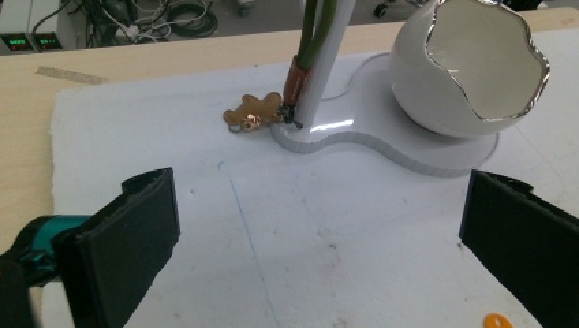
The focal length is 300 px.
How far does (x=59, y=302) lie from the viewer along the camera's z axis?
188mm

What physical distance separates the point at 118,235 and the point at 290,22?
1.574 m

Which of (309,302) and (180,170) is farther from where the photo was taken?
(180,170)

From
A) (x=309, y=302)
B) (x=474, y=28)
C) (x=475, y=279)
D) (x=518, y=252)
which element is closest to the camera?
(x=518, y=252)

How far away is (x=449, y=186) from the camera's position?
28.7 cm

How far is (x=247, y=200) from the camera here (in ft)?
0.809

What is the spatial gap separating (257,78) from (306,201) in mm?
149

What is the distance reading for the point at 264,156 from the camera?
271 mm

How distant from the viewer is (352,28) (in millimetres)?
434

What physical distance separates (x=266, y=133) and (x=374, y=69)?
15.5 cm

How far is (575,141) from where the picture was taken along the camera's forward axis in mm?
351

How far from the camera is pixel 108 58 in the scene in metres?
0.328

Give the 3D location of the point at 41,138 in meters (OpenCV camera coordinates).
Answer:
(-0.224, -0.023, 0.265)

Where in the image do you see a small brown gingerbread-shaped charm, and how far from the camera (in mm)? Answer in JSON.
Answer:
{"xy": [256, 111], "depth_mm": 280}

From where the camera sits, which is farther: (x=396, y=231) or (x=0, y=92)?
(x=0, y=92)

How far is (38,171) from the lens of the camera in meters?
0.249

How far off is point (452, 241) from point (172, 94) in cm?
29.2

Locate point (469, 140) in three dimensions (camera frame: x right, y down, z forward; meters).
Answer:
(0.186, -0.025, 0.306)

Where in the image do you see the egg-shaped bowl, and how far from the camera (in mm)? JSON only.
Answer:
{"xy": [470, 70], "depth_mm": 307}
